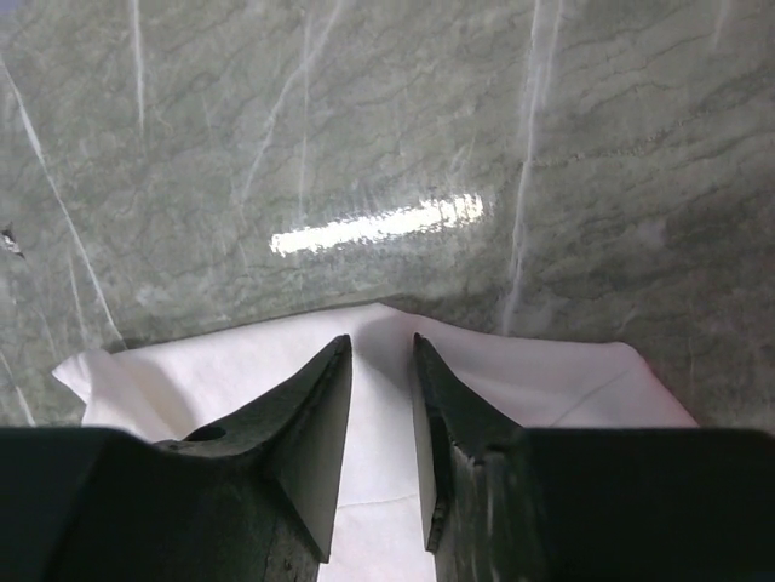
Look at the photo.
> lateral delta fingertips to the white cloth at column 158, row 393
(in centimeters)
9.6 centimeters to the left, roughly.
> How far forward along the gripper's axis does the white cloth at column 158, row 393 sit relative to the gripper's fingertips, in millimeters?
12 millimeters.
